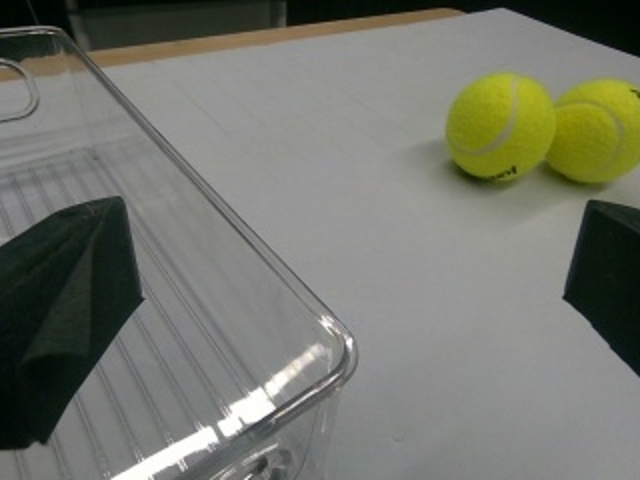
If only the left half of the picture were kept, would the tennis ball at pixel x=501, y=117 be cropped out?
Yes.

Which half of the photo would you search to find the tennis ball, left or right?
Right.

